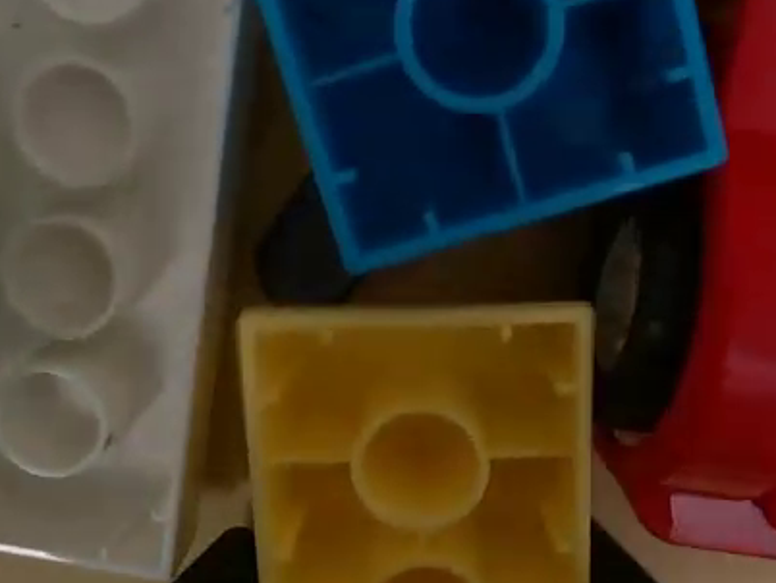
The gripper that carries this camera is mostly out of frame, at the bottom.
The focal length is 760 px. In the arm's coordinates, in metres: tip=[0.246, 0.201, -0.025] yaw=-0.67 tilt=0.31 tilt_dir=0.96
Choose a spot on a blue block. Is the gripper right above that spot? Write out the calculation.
Blue block: at (477, 24)
Where the gripper would land: (410, 564)
Gap right in the picture ≈ 0.006 m
Gap up in the picture ≈ 0.061 m
Picture right, in the arm's axes = (cos(yaw), sin(yaw)) = (cos(-0.67), sin(-0.67)) = (0.784, -0.621)
Picture up, in the arm's axes = (-sin(yaw), cos(yaw)) = (0.621, 0.784)
Move = gap right × picture right + gap up × picture up = 0.006 × (0.784, -0.621) + 0.061 × (0.621, 0.784) = (0.043, 0.044) m
New position = tip + move = (0.246, 0.201) + (0.043, 0.044) = (0.289, 0.245) m
Length of the move = √(0.043² + 0.044²) = 0.062 m
Lined up (within 0.02 m)? 0.062 ≥ 0.02, so no
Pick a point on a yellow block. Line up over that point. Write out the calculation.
Yellow block: at (423, 506)
Where the gripper would land: (410, 564)
Gap right in the picture ≈ 0.001 m
Gap up in the picture ≈ 0.018 m
Picture right, in the arm's axes = (cos(yaw), sin(yaw)) = (cos(-0.67), sin(-0.67)) = (0.784, -0.621)
Picture up, in the arm's axes = (-sin(yaw), cos(yaw)) = (0.621, 0.784)
Move = gap right × picture right + gap up × picture up = 0.001 × (0.784, -0.621) + 0.018 × (0.621, 0.784) = (0.012, 0.013) m
New position = tip + move = (0.246, 0.201) + (0.012, 0.013) = (0.258, 0.214) m
Length of the move = √(0.012² + 0.013²) = 0.018 m
Lined up to begin with (within 0.02 m)? 0.018 < 0.02, so yes
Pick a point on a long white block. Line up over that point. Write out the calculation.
Long white block: at (72, 226)
Where the gripper would land: (410, 564)
Gap right in the picture ≈ -0.036 m
Gap up in the picture ≈ 0.043 m
Picture right, in the arm's axes = (cos(yaw), sin(yaw)) = (cos(-0.67), sin(-0.67)) = (0.784, -0.621)
Picture up, in the arm's axes = (-sin(yaw), cos(yaw)) = (0.621, 0.784)
Move = gap right × picture right + gap up × picture up = -0.036 × (0.784, -0.621) + 0.043 × (0.621, 0.784) = (-0.002, 0.056) m
New position = tip + move = (0.246, 0.201) + (-0.002, 0.056) = (0.244, 0.257) m
Length of the move = √((-0.002)² + 0.056²) = 0.056 m
Lined up to begin with (within 0.02 m)? 0.056 ≥ 0.02, so no
